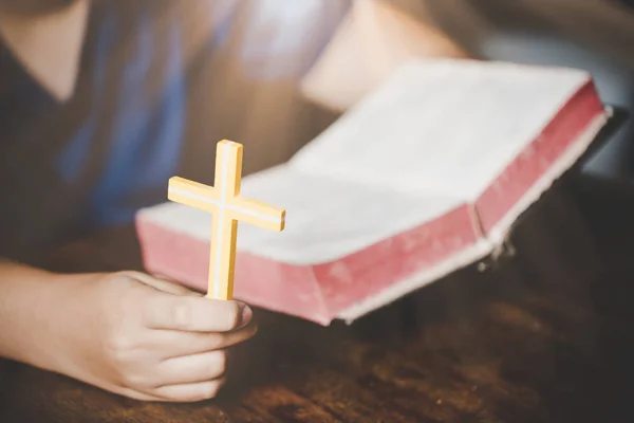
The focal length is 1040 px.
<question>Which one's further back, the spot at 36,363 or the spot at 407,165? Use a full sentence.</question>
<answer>Of the spot at 36,363 and the spot at 407,165, the one farther from the camera is the spot at 407,165.</answer>
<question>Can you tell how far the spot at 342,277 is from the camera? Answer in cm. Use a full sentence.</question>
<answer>From where the picture was taken, the spot at 342,277 is about 52.3 cm away.</answer>
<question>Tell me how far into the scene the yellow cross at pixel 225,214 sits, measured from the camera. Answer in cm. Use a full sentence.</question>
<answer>From the lens, the yellow cross at pixel 225,214 is about 49.7 cm away.</answer>
